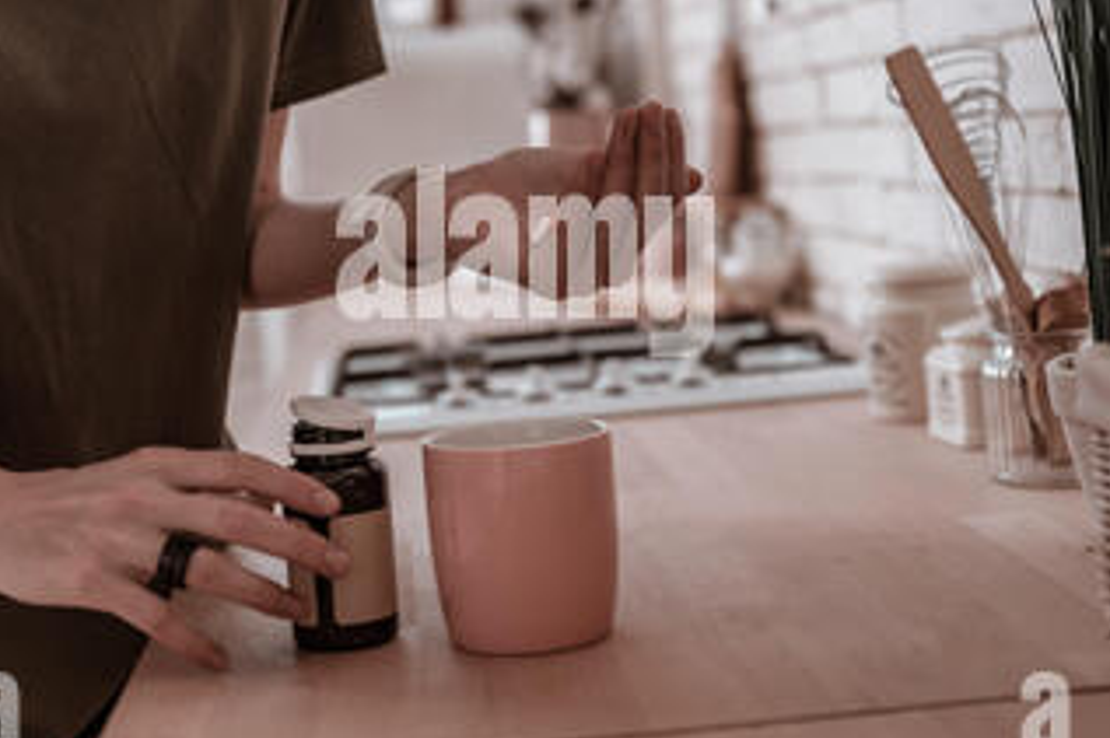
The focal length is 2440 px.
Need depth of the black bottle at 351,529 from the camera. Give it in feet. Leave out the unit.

3.9

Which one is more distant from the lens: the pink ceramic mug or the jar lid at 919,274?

jar lid

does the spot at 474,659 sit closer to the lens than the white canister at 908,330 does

yes

